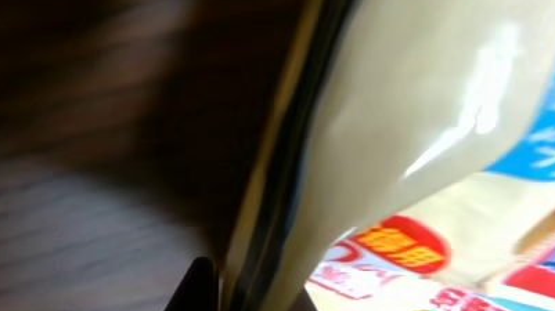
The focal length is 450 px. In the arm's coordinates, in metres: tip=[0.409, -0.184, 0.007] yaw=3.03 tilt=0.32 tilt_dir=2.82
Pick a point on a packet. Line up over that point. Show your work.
Packet: pixel (471, 123)
Spot straight below the gripper: (207, 232)
Gap right in the picture ≈ 0.053 m
Gap up in the picture ≈ 0.030 m
Picture right, in the arm's axes = (cos(yaw), sin(yaw)) = (cos(3.03), sin(3.03)) = (-0.994, 0.111)
Picture up, in the arm's axes = (-sin(yaw), cos(yaw)) = (-0.111, -0.994)
Move = gap right × picture right + gap up × picture up = 0.053 × (-0.994, 0.111) + 0.030 × (-0.111, -0.994) = (-0.056, -0.024) m
New position = tip + move = (0.409, -0.184) + (-0.056, -0.024) = (0.353, -0.208) m
Length of the move = √((-0.056)² + (-0.024)²) = 0.061 m
Already lined up (within 0.02 m)? 0.061 ≥ 0.02, so no
